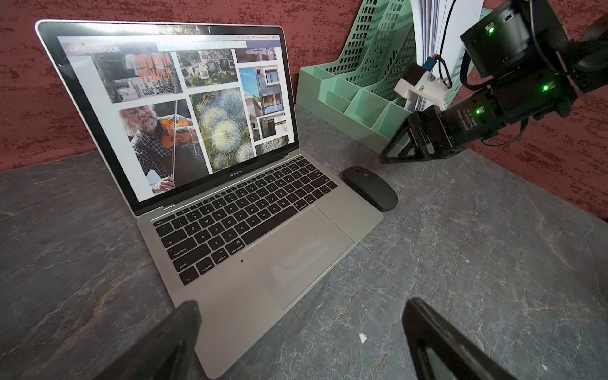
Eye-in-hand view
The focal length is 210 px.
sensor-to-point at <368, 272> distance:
29.3 centimetres
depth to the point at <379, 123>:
51.3 centimetres
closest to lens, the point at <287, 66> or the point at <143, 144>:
The point at <143, 144>
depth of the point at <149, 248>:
26.3 centimetres
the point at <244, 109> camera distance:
35.7 centimetres
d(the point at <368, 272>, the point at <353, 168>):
20.2 centimetres
